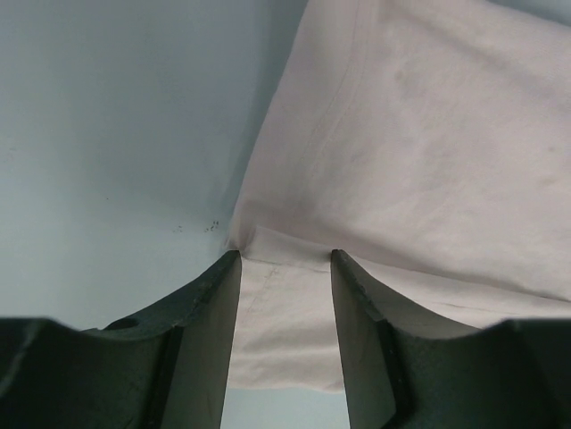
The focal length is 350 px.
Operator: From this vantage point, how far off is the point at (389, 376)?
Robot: 66 mm
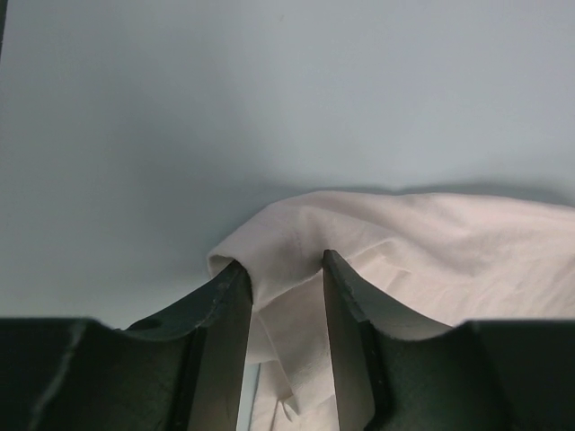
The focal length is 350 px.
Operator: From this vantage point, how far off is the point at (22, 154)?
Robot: 112 mm
